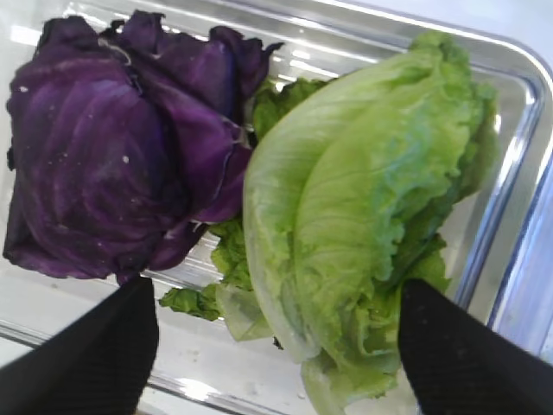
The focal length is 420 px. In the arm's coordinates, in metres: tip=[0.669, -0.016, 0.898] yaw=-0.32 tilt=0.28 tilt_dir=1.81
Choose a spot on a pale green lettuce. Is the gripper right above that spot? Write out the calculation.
Pale green lettuce: at (363, 199)
Going straight down, the gripper lands at: (290, 277)
Error right in the image: about 0.022 m
Error up in the image: about 0.032 m
Image right, in the arm's axes = (cos(yaw), sin(yaw)) = (cos(-0.32), sin(-0.32)) = (0.949, -0.315)
Image up, in the arm's axes = (-sin(yaw), cos(yaw)) = (0.315, 0.949)
Move = error right * image right + error up * image up = 0.022 * (0.949, -0.315) + 0.032 * (0.315, 0.949) = (0.031, 0.023) m
Target = tip + move = (0.669, -0.016) + (0.031, 0.023) = (0.700, 0.007) m
Distance to move = sqrt(0.031^2 + 0.023^2) = 0.039 m
Lined up (within 0.02 m)? 0.039 >= 0.02, so no
